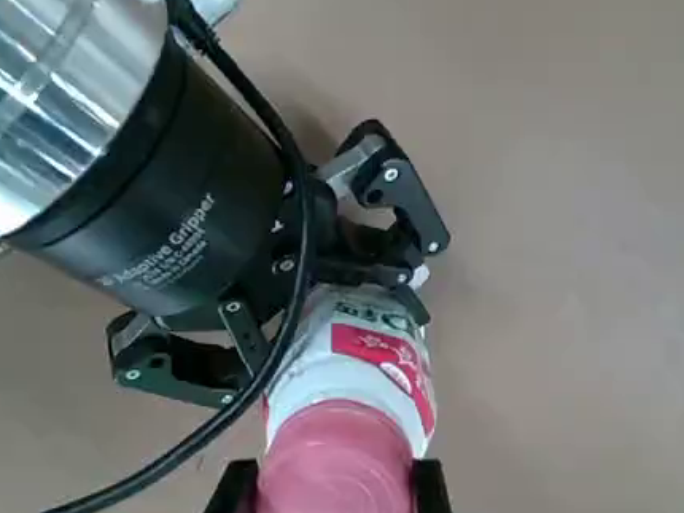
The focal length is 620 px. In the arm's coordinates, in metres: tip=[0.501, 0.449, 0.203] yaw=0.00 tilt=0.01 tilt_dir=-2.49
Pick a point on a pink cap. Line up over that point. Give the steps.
Pink cap: at (333, 501)
Where the gripper would land: (339, 484)
Offset right in the picture ≈ -0.001 m
Offset up in the picture ≈ 0.002 m
Picture right, in the arm's axes = (cos(yaw), sin(yaw)) = (cos(0.00), sin(0.00)) = (1.000, 0.000)
Picture up, in the arm's axes = (-sin(yaw), cos(yaw)) = (0.000, 1.000)
Move = offset right * picture right + offset up * picture up = -0.001 * (1.000, 0.000) + 0.002 * (0.000, 1.000) = (-0.001, 0.002) m
Target = tip + move = (0.501, 0.449) + (-0.001, 0.002) = (0.500, 0.451) m
Distance to move = sqrt((-0.001)^2 + 0.002^2) = 0.002 m
Lined up before the move (within 0.02 m)? 0.002 < 0.02, so yes
